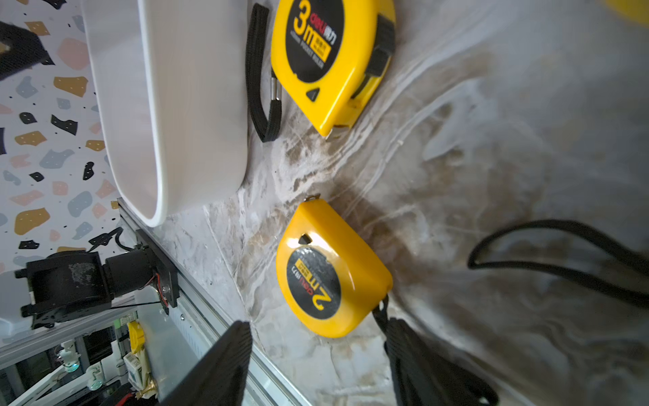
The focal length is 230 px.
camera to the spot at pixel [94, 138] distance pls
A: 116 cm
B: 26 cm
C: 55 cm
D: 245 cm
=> C: 55 cm
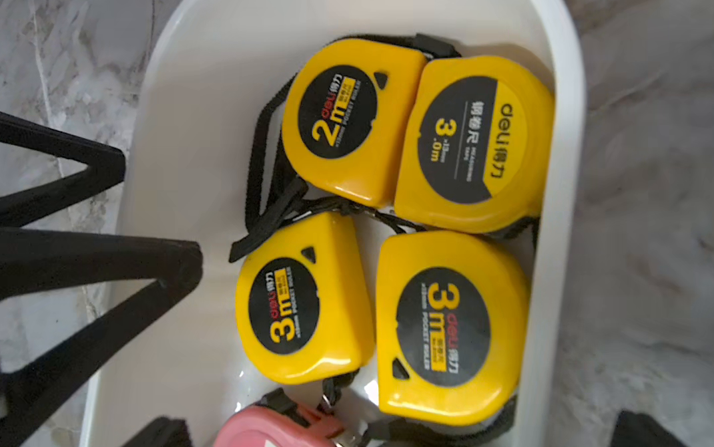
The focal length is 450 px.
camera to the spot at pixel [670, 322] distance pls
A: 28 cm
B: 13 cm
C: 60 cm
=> B: 13 cm
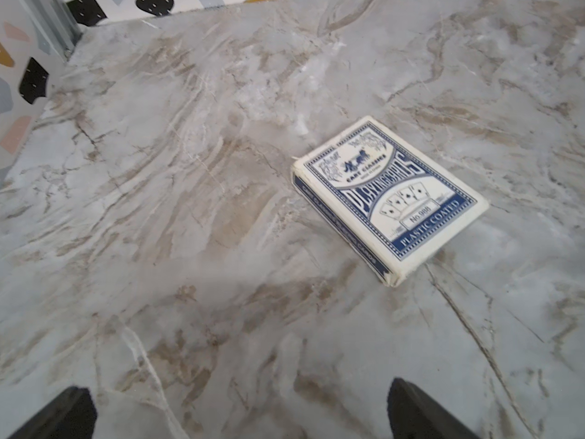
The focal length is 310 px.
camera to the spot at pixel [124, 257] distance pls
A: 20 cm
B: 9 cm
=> A: 20 cm
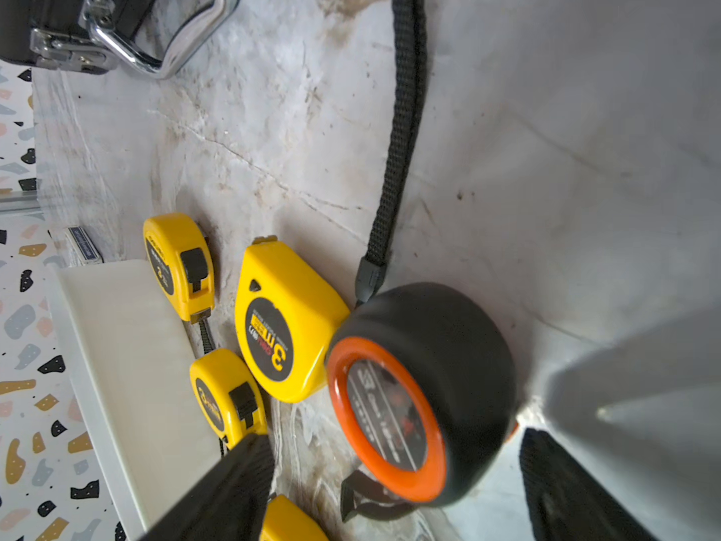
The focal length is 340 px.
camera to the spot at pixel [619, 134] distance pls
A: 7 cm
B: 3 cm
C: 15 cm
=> A: 7 cm
